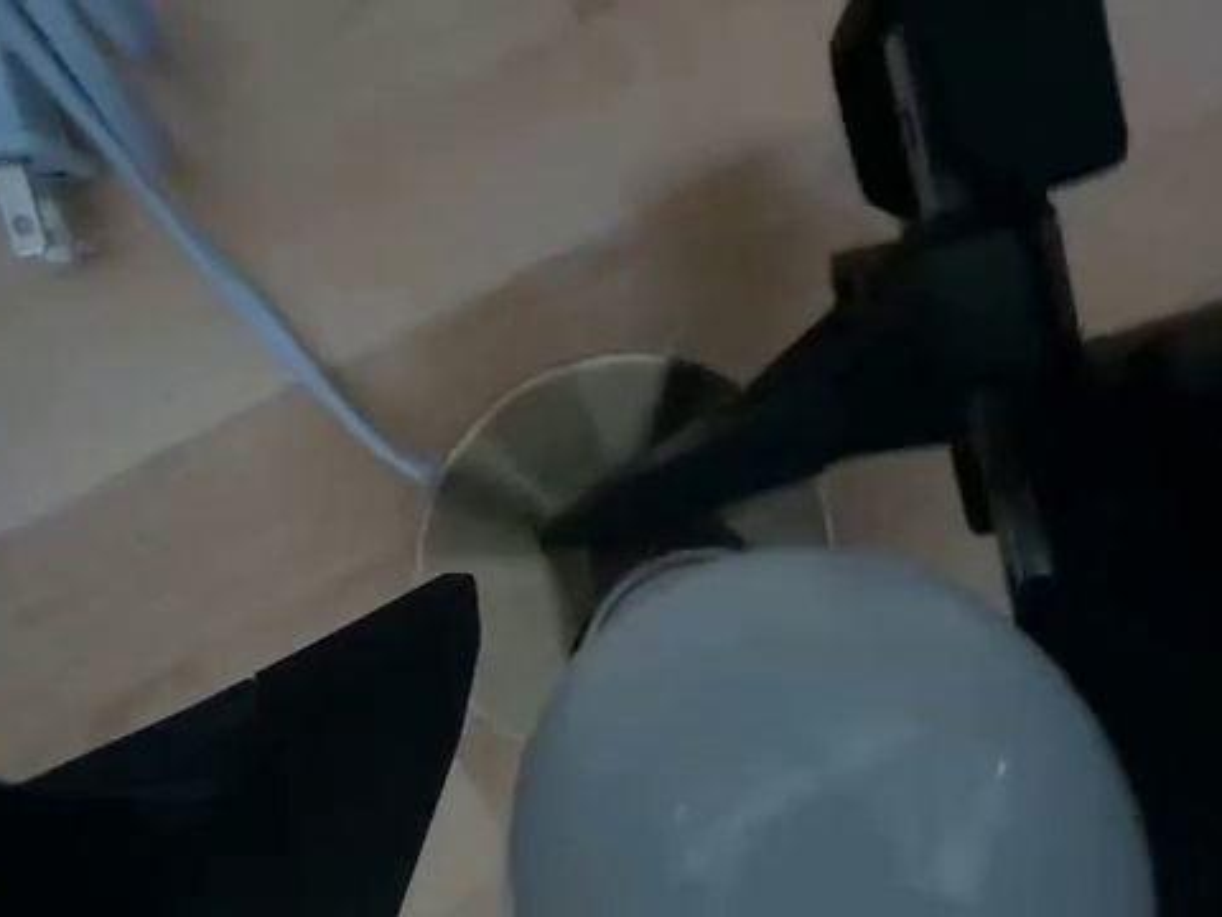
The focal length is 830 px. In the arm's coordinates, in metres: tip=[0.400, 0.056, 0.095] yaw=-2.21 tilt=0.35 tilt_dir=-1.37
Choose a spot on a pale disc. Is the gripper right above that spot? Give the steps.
Pale disc: pixel (566, 429)
Spot straight below the gripper: (617, 497)
Offset right in the image ~ -0.013 m
Offset up in the image ~ 0.017 m
Image right, in the arm's axes = (cos(yaw), sin(yaw)) = (cos(-2.21), sin(-2.21)) = (-0.597, -0.803)
Image up, in the arm's axes = (-sin(yaw), cos(yaw)) = (0.803, -0.597)
Move = offset right * image right + offset up * image up = -0.013 * (-0.597, -0.803) + 0.017 * (0.803, -0.597) = (0.021, 0.000) m
Target = tip + move = (0.400, 0.056) + (0.021, 0.000) = (0.421, 0.056) m
Length of the move = sqrt(0.021**2 + 0.000**2) = 0.021 m
Lined up (within 0.02 m)? 0.021 >= 0.02, so no
